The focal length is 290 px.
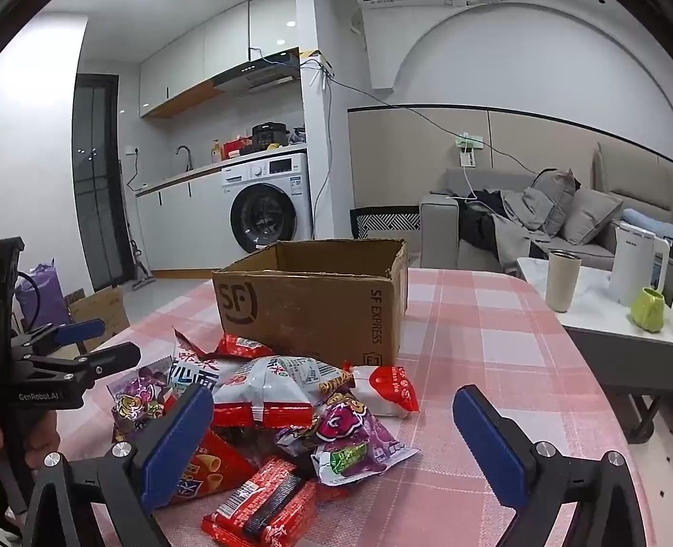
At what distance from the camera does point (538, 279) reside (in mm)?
781

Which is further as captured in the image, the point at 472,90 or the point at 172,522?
the point at 472,90

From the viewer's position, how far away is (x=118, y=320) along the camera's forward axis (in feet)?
4.217

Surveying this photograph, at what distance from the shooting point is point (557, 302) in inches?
21.55

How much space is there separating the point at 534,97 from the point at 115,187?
377.3cm

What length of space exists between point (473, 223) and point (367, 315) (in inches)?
51.16

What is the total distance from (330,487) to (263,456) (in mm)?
63

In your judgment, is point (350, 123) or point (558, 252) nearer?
point (558, 252)

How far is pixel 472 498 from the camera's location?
0.450 ft

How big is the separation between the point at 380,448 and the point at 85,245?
2.909 metres

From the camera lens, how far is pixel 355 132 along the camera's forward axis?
2069mm

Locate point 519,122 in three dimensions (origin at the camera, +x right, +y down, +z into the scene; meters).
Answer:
(1.376, -1.195, 1.695)

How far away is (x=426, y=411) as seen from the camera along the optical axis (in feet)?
0.745

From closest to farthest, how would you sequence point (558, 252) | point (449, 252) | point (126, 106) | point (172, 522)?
point (172, 522) → point (558, 252) → point (449, 252) → point (126, 106)

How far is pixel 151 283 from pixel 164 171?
1197mm

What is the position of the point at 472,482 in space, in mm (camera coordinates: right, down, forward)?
(98, 143, 149)

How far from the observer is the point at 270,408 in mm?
170

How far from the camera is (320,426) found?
0.161 meters

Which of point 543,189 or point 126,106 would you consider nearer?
point 543,189

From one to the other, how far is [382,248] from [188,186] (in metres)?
2.207

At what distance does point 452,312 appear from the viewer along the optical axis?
0.407 meters

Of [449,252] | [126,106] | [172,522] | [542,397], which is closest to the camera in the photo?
[172,522]

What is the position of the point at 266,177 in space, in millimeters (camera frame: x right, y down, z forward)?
(-451, -633, 1802)
